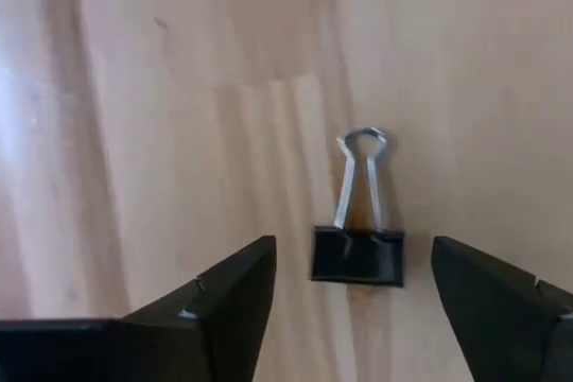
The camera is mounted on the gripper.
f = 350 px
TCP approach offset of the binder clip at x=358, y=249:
1.9cm.
